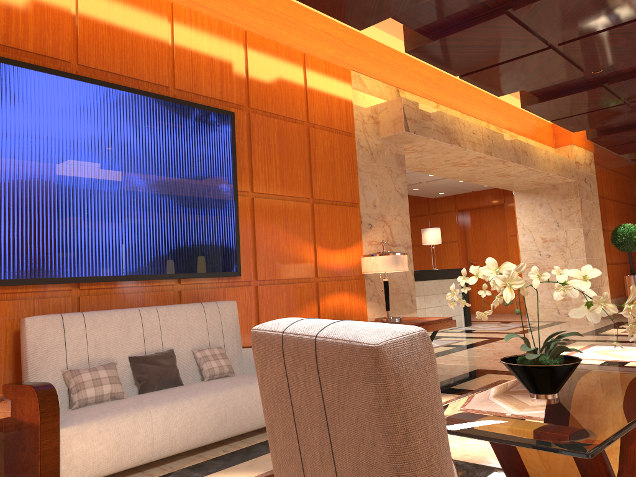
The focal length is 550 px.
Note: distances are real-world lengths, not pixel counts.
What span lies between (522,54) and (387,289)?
2840 mm

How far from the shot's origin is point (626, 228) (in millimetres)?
12259

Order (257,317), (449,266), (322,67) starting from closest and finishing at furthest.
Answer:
(257,317)
(322,67)
(449,266)

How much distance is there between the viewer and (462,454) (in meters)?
3.19

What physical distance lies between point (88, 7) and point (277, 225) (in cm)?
238

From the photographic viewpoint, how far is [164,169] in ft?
14.1

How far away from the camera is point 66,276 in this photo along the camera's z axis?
3638 millimetres

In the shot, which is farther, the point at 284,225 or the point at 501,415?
the point at 284,225

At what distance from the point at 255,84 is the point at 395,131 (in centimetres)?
204

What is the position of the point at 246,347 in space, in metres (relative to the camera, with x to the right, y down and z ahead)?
(-0.56, 1.03, 4.31)

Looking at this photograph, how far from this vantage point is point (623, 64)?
650cm

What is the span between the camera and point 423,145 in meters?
7.18

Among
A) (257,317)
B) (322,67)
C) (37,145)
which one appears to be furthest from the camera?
(322,67)

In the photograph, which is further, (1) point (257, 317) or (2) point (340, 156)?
(2) point (340, 156)

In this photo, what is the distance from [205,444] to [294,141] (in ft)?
9.90

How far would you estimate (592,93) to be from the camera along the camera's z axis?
7.20m

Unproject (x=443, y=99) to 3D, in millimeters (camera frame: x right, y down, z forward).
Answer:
(1812, -1691, 7967)

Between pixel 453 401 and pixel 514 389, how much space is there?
0.37 meters

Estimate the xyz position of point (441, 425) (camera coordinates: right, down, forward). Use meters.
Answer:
(0.20, 0.34, 0.88)

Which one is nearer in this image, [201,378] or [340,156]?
[201,378]

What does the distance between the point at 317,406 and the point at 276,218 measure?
4184 millimetres

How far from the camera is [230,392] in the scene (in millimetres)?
3674

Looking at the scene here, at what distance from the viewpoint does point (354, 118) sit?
637 centimetres
